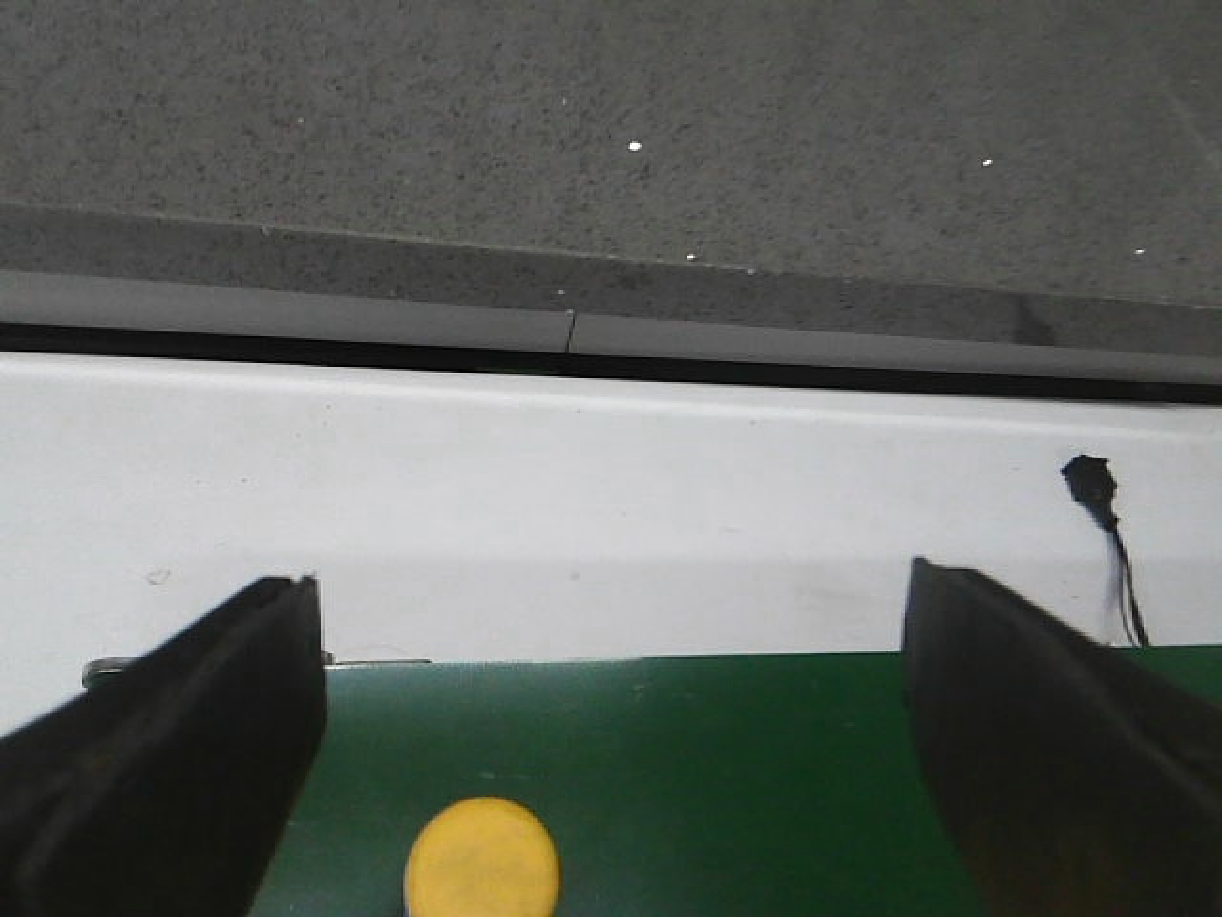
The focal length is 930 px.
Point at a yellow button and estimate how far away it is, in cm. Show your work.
Location: (482, 860)
Edges: (409, 856), (556, 856)
Span in pixels = 556 - 409 = 147 px
Physical span ≈ 3.7 cm
Depth = focal length · physical span / span in pixels = 930 · 3.7 / 147 = 23.4 cm
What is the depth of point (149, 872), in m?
0.071
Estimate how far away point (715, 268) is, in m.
0.439
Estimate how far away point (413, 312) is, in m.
0.464
